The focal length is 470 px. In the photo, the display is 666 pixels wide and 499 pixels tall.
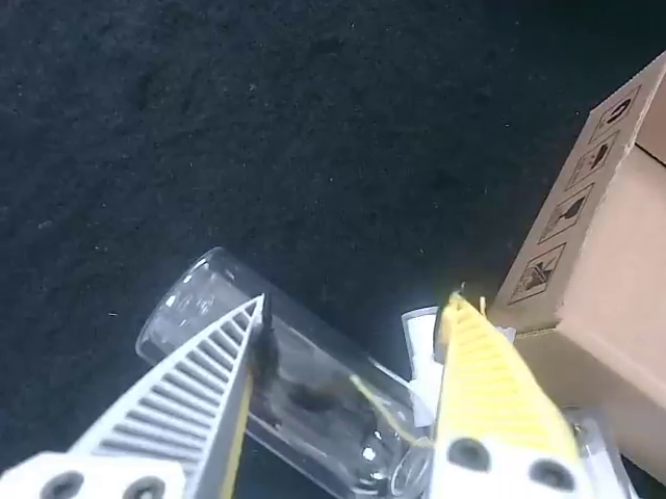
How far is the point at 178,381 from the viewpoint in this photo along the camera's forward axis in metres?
0.095

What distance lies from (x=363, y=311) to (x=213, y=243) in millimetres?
64

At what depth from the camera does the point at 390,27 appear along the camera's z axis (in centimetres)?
23.9

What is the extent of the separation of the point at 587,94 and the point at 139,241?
0.766ft

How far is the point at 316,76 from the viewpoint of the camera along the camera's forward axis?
22.0cm

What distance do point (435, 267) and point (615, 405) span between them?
0.078 metres

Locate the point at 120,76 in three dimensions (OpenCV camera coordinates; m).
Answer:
(-0.085, -0.070, 0.200)

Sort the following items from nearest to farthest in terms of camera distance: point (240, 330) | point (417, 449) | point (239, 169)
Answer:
1. point (240, 330)
2. point (417, 449)
3. point (239, 169)

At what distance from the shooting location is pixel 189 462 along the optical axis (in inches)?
3.09

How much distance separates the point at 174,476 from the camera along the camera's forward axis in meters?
0.071

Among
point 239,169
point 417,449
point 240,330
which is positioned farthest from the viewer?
point 239,169

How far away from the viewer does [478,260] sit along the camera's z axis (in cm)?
20.3

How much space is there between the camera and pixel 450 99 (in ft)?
0.756

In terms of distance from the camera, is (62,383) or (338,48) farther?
(338,48)

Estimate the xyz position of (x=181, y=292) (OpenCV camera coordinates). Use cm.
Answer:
(-4.0, 1.5, 13.7)

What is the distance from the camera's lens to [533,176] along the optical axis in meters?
0.224

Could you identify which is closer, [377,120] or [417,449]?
[417,449]

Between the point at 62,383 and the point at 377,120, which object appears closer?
the point at 62,383

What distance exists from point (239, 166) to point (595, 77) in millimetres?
200

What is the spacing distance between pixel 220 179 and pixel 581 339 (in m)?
0.140

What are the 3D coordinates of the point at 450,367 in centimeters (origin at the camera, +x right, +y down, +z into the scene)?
(2.8, 2.7, 10.4)

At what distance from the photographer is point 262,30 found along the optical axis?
223mm

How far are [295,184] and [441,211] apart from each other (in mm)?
65
